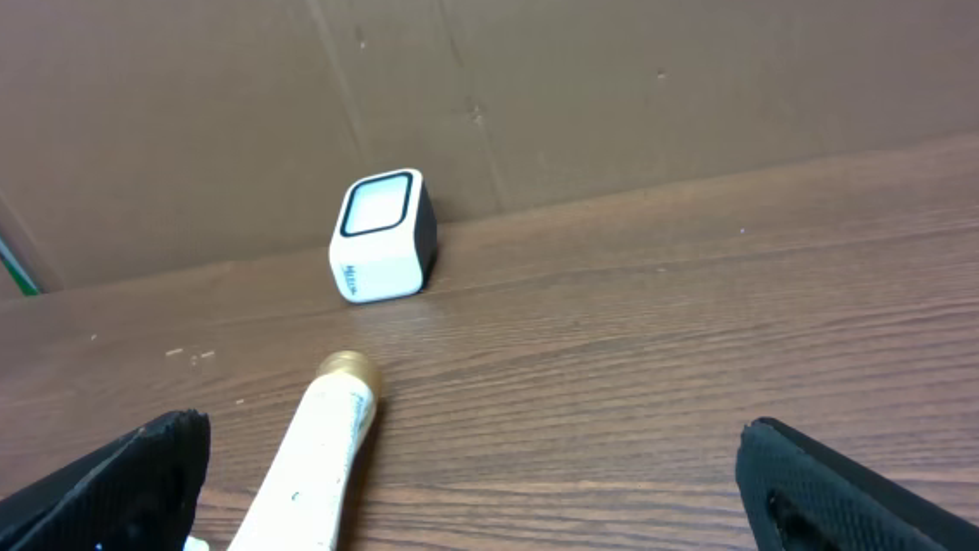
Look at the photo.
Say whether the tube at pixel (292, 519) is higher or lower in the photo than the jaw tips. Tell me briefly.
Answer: The tube at pixel (292, 519) is lower in the photo.
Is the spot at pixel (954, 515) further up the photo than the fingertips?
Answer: No.
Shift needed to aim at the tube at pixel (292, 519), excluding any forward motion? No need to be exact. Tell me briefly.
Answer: Shift it 0.09 metres left and 0.18 metres down.
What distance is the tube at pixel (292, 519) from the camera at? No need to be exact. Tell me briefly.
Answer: Its depth is about 0.29 metres.
